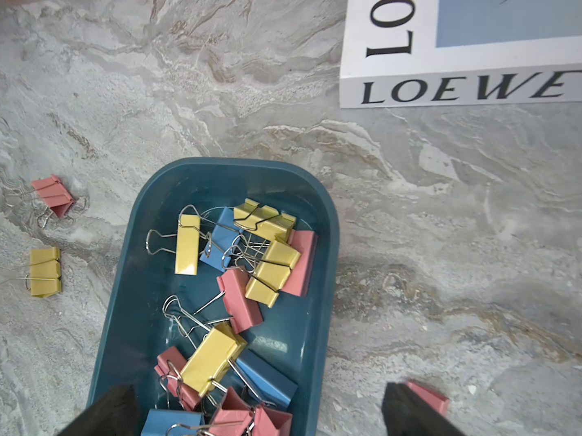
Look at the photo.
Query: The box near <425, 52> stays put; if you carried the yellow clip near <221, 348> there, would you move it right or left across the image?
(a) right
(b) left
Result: (a)
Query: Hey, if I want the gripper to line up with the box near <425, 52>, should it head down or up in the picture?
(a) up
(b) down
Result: (a)
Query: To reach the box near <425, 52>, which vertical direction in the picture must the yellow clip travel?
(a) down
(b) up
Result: (b)
